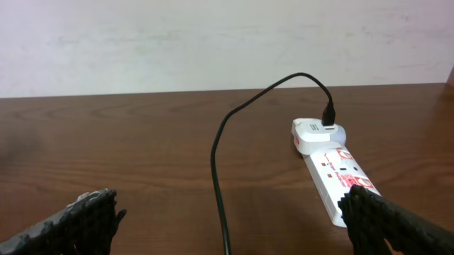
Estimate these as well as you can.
Query: Estimate how far the socket at (333, 170) sits to the left or right of the gripper tips. Tell me briefly.
Result: For the socket at (333, 170): 14 cm to the right.
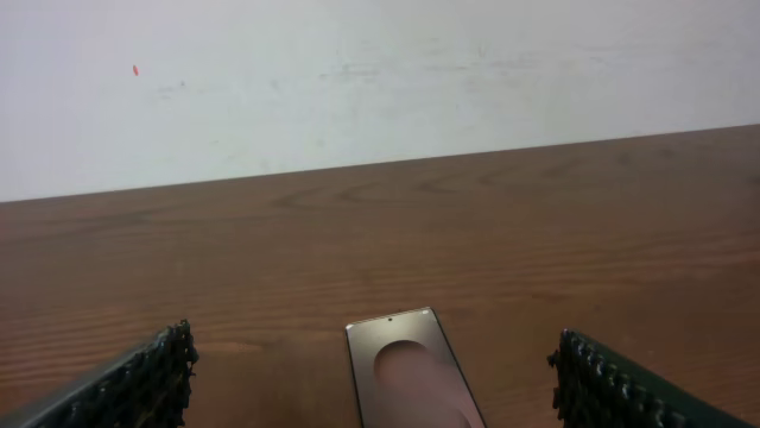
Query: Estimate how far the phone at (409, 371) sits to the left or right of the gripper tips. Tell me briefly.
Result: For the phone at (409, 371): 2 cm to the right.
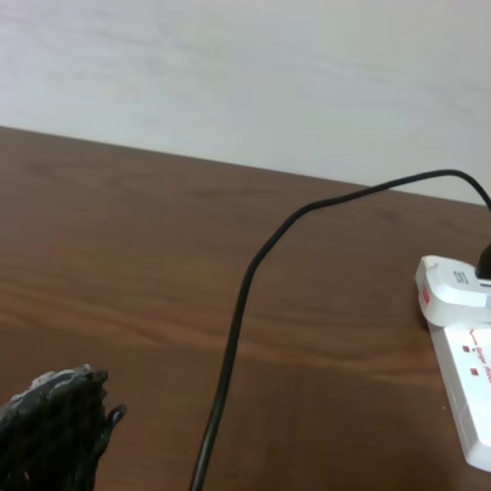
Query: Estimate how far the socket sits to the left or right of the gripper tips. Tell me briefly.
Result: For the socket: 12 cm to the right.
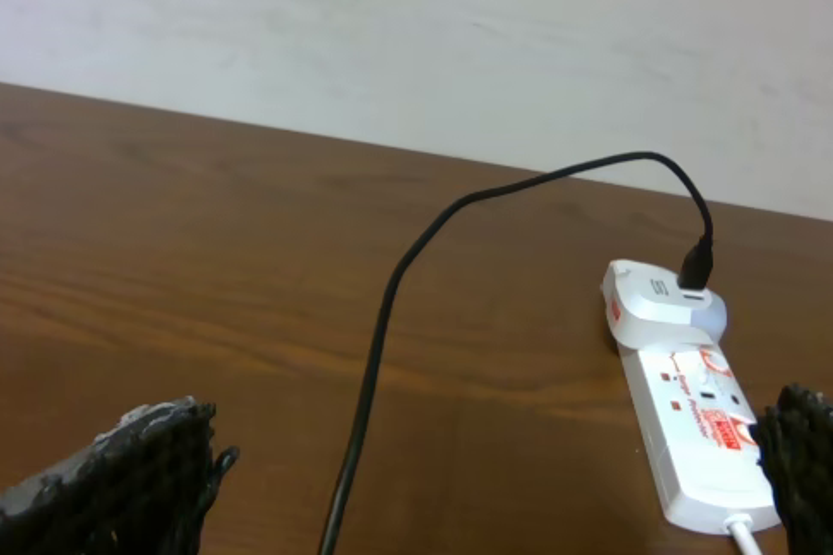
Query: Estimate how far the socket sits to the left or right of the gripper tips. Tell me briefly.
Result: For the socket: 12 cm to the right.
